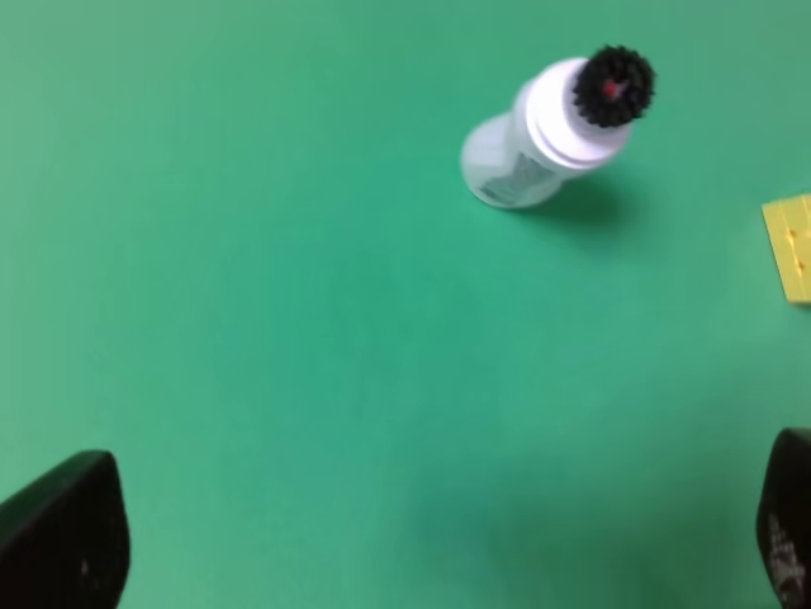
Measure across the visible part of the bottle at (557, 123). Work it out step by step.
Actual size ≈ 4.0 cm
Opposite edges: (527, 84), (592, 169)
Apparent size = √((592 - 527)² + (169 - 84)²) = 107 px
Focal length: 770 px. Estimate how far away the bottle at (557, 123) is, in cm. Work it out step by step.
Depth = focal length · actual size / apparent size = 770 · 4.0 / 107 = 28.8 cm
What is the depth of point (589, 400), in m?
0.410
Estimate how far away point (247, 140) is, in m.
0.387
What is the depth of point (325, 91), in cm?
39.4
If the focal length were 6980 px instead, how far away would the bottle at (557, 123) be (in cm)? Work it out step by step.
Depth = focal length · actual size / apparent size = 6980 · 4.0 / 107 = 260.9 cm
